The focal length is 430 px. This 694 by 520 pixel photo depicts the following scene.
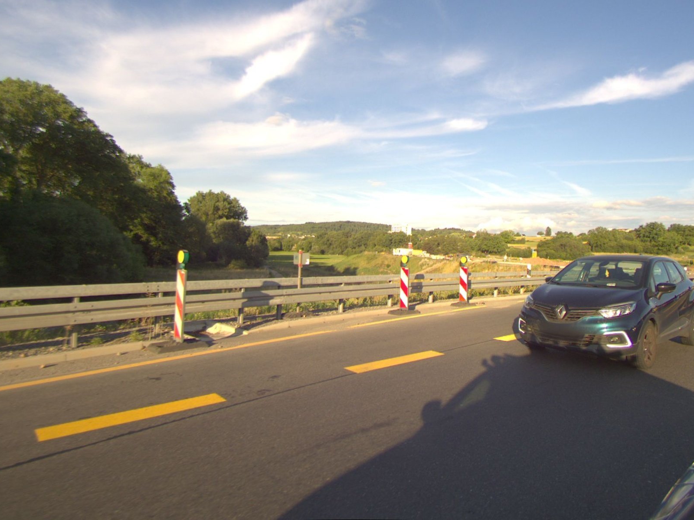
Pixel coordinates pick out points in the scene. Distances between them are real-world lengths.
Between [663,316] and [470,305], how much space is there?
22.0 ft

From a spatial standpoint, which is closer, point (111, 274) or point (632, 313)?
point (632, 313)

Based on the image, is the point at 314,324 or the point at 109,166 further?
the point at 109,166

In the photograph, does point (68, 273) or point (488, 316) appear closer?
point (488, 316)

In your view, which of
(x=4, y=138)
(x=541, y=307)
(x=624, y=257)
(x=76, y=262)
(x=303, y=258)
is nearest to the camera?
(x=541, y=307)

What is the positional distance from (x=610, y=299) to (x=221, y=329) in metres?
6.88

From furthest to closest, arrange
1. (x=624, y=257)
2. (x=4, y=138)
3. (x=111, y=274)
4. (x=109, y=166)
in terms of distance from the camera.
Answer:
(x=109, y=166) > (x=4, y=138) > (x=111, y=274) > (x=624, y=257)

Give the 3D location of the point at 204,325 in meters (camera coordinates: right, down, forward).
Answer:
(-2.94, 1.31, 9.03)

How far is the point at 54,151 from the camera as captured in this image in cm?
7119

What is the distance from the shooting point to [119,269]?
184ft

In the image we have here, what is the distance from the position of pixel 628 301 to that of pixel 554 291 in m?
0.99

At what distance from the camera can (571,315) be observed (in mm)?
6027

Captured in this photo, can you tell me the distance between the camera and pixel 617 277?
7.78 metres

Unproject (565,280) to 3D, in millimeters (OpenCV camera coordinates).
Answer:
(3622, 322, 7034)

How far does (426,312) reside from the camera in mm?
11207

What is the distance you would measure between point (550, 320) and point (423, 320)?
12.3ft

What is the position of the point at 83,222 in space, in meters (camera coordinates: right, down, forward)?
(-32.55, -4.47, 54.20)

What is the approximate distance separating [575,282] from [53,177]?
305 feet

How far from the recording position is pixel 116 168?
258 ft

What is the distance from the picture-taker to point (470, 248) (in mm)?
13088

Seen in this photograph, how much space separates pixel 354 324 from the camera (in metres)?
9.12

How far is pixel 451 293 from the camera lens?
16582 mm

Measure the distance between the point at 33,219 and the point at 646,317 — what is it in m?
59.8
